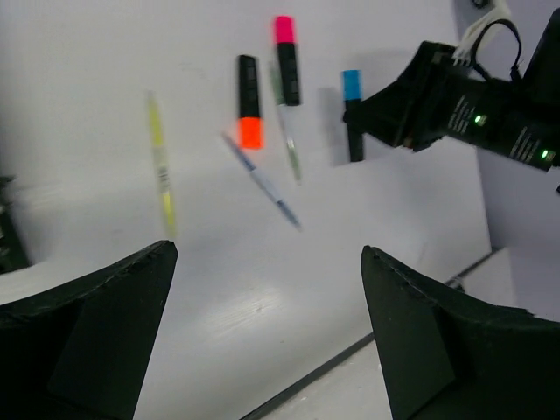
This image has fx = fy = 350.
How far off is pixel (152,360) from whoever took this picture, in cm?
33.2 cm
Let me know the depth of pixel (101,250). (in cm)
30.9 cm
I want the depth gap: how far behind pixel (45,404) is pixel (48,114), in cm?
21.5 cm
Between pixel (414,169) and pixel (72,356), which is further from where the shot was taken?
Pixel (414,169)
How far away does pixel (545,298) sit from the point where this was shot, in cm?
70.0 cm
